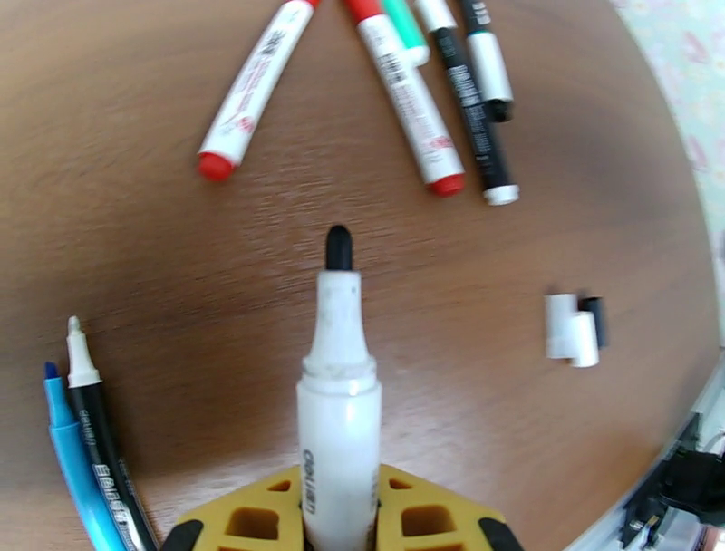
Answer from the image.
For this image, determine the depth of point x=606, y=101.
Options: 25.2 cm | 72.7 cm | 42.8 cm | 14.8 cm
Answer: 25.2 cm
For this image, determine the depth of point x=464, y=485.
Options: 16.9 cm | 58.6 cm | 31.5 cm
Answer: 16.9 cm
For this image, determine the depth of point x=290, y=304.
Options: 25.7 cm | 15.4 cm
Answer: 15.4 cm
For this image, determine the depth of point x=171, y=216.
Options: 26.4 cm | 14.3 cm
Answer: 14.3 cm
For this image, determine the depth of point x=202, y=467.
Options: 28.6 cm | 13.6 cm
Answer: 13.6 cm
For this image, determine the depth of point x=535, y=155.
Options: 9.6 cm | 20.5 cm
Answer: 20.5 cm
